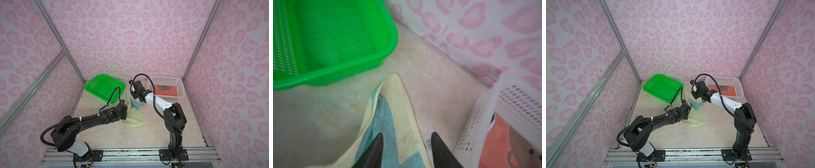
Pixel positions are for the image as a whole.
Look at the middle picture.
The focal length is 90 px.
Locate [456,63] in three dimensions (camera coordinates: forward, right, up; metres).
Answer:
(0.371, 0.196, 0.077)

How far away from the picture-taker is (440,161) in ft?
0.229

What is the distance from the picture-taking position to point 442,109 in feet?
0.910

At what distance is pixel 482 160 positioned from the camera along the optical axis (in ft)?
0.672

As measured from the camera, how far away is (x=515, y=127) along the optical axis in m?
0.291

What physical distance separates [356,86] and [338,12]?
25.3cm

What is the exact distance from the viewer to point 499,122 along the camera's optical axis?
0.223 metres

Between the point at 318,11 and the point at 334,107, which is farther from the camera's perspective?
the point at 318,11

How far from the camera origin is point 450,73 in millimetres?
328

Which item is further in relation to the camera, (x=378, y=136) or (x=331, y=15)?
(x=331, y=15)

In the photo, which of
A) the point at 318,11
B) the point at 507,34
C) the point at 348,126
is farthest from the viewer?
the point at 318,11

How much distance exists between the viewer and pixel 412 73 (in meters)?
0.298

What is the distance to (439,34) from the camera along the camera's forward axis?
33.5cm

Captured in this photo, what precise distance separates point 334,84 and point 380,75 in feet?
0.381

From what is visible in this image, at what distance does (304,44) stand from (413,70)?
310 millimetres

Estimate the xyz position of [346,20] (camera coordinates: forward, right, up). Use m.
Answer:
(0.306, -0.198, 0.192)

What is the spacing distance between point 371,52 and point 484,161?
0.383 metres

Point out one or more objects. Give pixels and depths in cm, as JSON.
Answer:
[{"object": "orange towel", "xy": [500, 138], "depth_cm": 21.9}, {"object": "white basket", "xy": [477, 116], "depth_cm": 23.6}]
